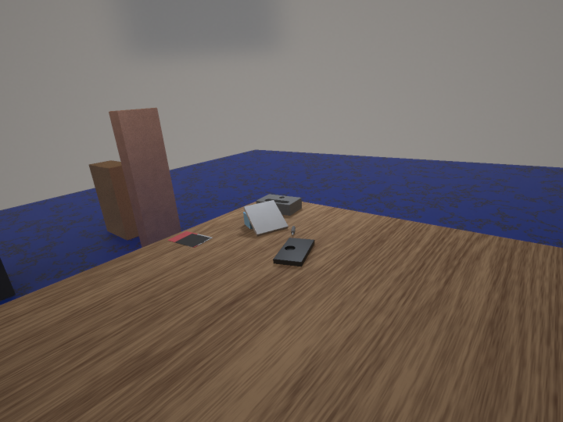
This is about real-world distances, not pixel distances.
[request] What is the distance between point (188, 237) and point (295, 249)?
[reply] 259 mm
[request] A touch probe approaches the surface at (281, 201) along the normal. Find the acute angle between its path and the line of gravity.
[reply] 4 deg
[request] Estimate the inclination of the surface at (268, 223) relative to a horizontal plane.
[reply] 33 deg
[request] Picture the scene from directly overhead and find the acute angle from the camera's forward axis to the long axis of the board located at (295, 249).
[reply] 21 deg
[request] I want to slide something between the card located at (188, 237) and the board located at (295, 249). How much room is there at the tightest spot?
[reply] 173 mm
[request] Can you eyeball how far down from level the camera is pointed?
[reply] 20 deg
